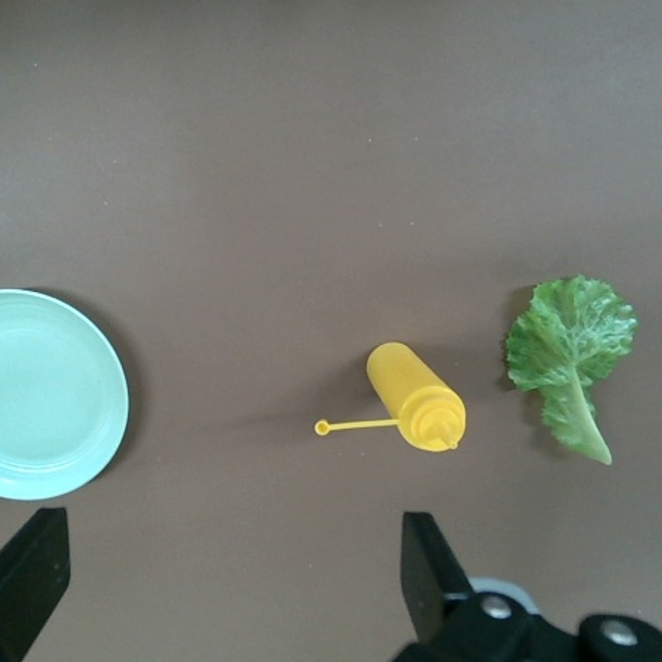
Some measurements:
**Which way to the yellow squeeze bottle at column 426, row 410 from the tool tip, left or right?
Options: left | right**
right

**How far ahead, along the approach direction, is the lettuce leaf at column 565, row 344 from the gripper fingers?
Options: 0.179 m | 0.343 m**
0.343 m

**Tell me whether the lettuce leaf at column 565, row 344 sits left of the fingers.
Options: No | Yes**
No

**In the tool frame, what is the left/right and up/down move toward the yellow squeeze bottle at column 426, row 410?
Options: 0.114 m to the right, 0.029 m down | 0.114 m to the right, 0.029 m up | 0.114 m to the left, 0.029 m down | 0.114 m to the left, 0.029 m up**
0.114 m to the right, 0.029 m down

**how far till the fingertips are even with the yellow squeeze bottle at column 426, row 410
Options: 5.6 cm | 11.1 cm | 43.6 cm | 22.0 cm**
22.0 cm

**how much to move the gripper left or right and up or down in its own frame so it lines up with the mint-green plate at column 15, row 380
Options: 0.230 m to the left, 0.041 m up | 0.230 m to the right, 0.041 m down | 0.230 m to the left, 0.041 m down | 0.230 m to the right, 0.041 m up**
0.230 m to the left, 0.041 m down

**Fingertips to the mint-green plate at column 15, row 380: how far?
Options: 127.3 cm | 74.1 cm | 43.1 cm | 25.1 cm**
43.1 cm

